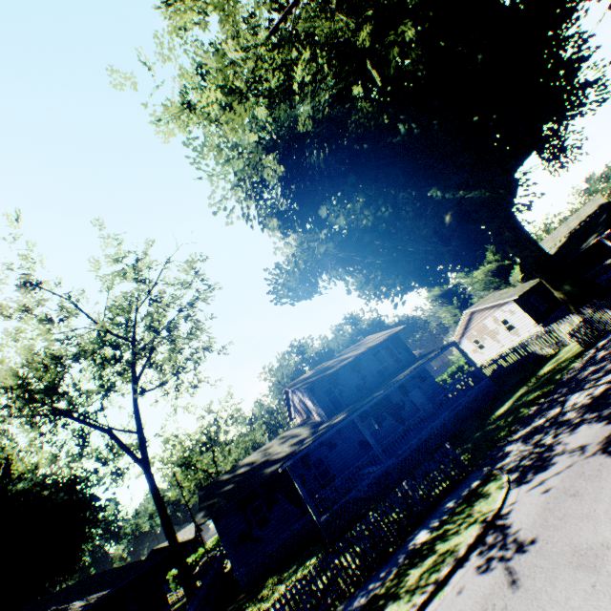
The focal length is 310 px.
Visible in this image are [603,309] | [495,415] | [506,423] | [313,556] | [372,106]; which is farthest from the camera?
[372,106]

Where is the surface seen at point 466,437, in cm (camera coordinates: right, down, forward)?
(883, 726, 1677)

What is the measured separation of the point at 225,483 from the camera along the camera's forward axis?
74.0 ft

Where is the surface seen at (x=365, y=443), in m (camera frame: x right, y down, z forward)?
(4.54, 10.50, 23.25)

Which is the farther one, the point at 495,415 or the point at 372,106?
the point at 372,106

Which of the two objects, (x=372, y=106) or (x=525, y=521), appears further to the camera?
(x=372, y=106)

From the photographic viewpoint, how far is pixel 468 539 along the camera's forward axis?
26.1ft

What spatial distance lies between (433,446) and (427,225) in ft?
45.4

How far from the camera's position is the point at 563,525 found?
6.41m

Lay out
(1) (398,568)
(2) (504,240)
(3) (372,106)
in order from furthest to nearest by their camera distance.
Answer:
(2) (504,240) → (3) (372,106) → (1) (398,568)

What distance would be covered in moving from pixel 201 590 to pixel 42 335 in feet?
77.4

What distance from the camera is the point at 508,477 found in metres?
9.62

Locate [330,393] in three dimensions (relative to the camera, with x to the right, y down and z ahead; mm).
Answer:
(2090, 7294, 25234)

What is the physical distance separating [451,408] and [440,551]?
13602 millimetres

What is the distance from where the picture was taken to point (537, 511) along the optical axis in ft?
24.2

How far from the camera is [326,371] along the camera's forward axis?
25469 millimetres

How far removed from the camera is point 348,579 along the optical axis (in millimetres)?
9820

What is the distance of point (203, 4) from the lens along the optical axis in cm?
948

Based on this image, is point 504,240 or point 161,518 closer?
point 504,240

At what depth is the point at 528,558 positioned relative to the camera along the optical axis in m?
6.26

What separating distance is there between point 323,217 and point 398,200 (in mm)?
4183

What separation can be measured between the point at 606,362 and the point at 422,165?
41.2ft

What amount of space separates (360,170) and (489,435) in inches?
625
